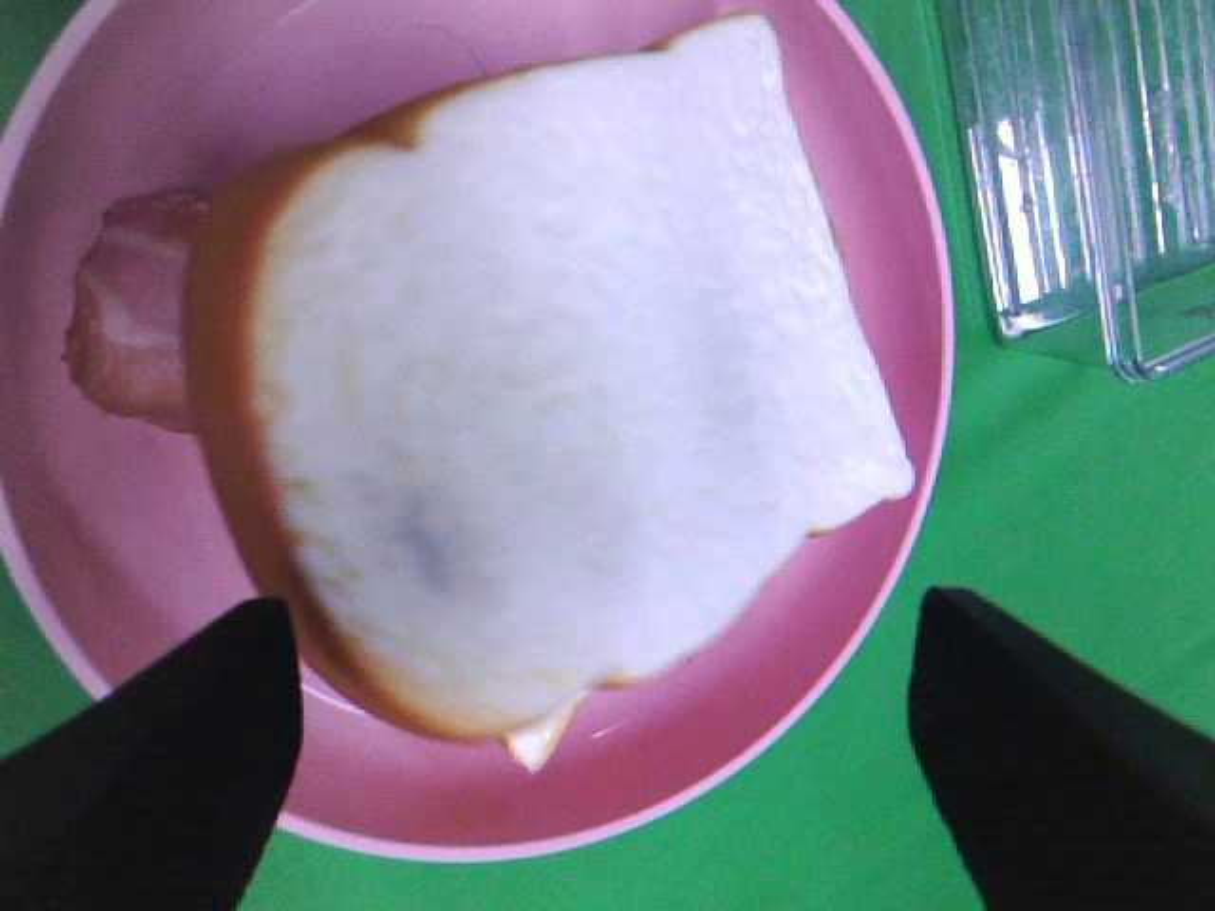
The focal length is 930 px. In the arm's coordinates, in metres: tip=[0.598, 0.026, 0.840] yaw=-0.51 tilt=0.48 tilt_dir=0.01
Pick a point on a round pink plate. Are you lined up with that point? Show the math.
Round pink plate: pixel (166, 93)
Where the gripper would land: (409, 498)
Error right in the picture ~ -0.047 m
Error up in the picture ~ 0.082 m
Picture right, in the arm's axes = (cos(yaw), sin(yaw)) = (cos(-0.51), sin(-0.51)) = (0.873, -0.488)
Picture up, in the arm's axes = (-sin(yaw), cos(yaw)) = (0.488, 0.873)
Move = error right * picture right + error up * picture up = -0.047 * (0.873, -0.488) + 0.082 * (0.488, 0.873) = (-0.001, 0.095) m
Goal = tip + move = (0.598, 0.026) + (-0.001, 0.095) = (0.597, 0.121) m
Length of the move = sqrt((-0.001)**2 + 0.095**2) = 0.095 m
Lined up (within 0.02 m)? 0.095 >= 0.02, so no
